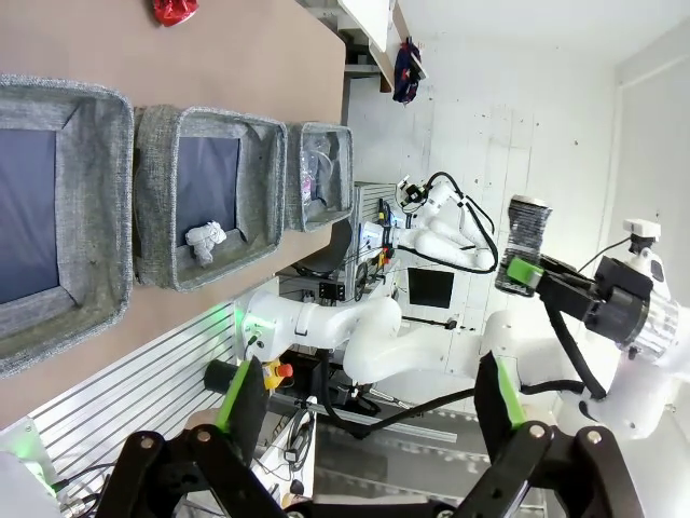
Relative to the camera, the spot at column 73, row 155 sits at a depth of 31.8 cm.
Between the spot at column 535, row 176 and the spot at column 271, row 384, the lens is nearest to the spot at column 271, row 384.
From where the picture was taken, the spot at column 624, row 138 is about 261.1 cm away.
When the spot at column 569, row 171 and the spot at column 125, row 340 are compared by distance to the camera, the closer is the spot at column 125, row 340.
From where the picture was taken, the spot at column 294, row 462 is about 116.8 cm away.
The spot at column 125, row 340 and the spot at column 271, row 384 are 69.1 cm apart.
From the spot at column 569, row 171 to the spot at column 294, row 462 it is 319.9 cm.
